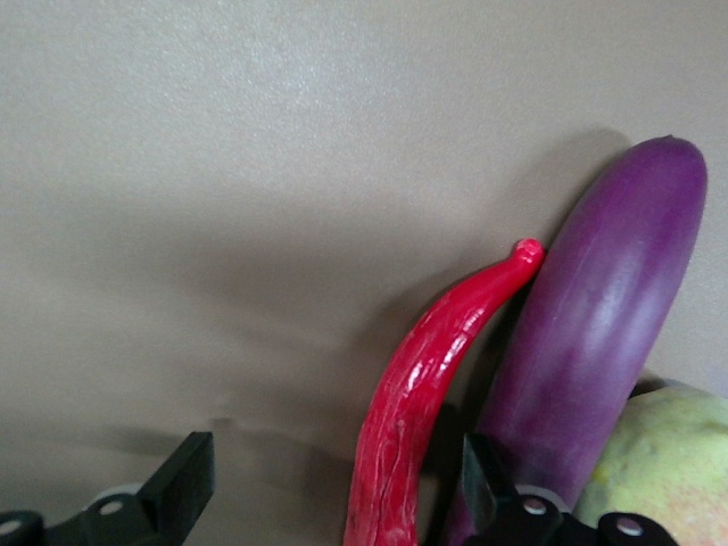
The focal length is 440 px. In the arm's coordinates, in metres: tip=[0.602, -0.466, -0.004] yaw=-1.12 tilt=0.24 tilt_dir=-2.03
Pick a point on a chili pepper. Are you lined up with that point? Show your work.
Chili pepper: at (427, 394)
Where the gripper would land: (339, 439)
Gap right in the picture ≈ 0.028 m
Gap up in the picture ≈ 0.028 m
Picture right, in the arm's axes = (cos(yaw), sin(yaw)) = (cos(-1.12), sin(-1.12)) = (0.436, -0.900)
Picture up, in the arm's axes = (-sin(yaw), cos(yaw)) = (0.900, 0.436)
Move = gap right · picture right + gap up · picture up = 0.028 · (0.436, -0.900) + 0.028 · (0.900, 0.436) = (0.037, -0.013) m
Target = tip + move = (0.602, -0.466) + (0.037, -0.013) = (0.639, -0.479) m
Distance to move = √(0.037² + (-0.013)²) = 0.039 m
Lined up (within 0.02 m)? 0.039 ≥ 0.02, so no
